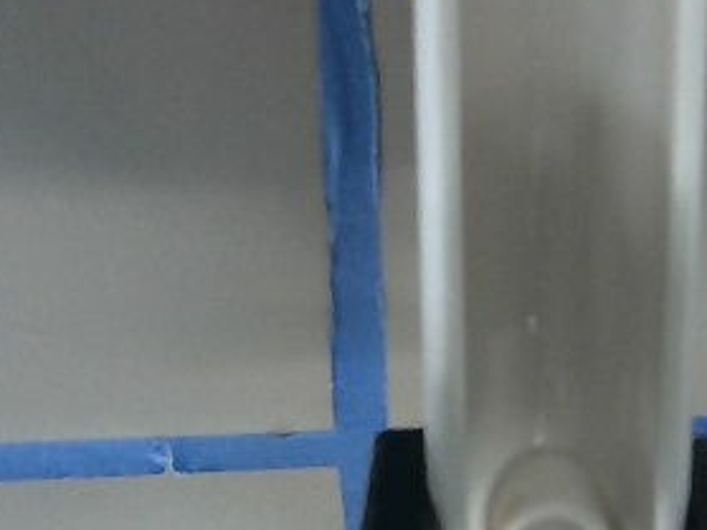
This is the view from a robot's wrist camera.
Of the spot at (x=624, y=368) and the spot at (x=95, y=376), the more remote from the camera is the spot at (x=95, y=376).
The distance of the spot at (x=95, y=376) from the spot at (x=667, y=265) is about 11.6 centimetres.
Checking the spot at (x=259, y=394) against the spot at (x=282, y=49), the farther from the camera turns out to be the spot at (x=259, y=394).
